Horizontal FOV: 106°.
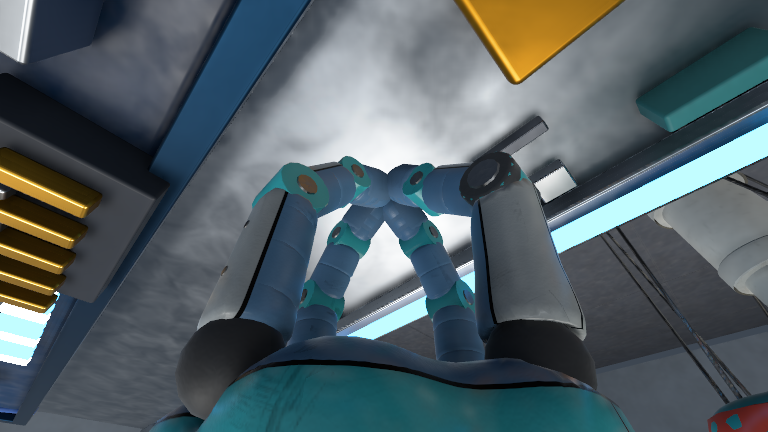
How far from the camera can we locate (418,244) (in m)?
0.117

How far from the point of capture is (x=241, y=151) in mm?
297

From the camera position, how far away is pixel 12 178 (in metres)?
0.196

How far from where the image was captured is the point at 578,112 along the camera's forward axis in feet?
0.878

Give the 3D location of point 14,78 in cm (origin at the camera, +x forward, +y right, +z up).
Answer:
(20.5, -26.1, 9.7)

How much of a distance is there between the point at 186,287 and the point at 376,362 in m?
0.536

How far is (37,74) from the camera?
20.6cm

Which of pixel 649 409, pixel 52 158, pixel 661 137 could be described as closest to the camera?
pixel 52 158

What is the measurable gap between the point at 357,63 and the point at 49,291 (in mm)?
370

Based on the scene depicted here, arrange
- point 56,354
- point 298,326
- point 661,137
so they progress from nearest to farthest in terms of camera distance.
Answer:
point 298,326, point 661,137, point 56,354

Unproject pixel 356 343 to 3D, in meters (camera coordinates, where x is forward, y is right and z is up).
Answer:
(0.036, -0.003, -0.016)

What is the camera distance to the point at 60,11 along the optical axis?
154mm

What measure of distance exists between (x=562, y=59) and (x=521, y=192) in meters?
0.243

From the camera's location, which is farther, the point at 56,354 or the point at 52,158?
the point at 56,354

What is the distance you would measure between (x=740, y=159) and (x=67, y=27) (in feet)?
1.675

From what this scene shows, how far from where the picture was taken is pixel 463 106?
0.868ft

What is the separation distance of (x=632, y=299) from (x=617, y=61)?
249.6 cm

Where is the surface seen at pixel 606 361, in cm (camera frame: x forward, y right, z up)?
(275.5, 211.2, -138.1)

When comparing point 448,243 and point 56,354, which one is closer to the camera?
point 448,243

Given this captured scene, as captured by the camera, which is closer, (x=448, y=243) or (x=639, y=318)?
(x=448, y=243)

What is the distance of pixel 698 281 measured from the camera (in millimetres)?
1902

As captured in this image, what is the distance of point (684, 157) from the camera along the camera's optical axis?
0.885ft

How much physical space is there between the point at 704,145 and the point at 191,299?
0.678 m
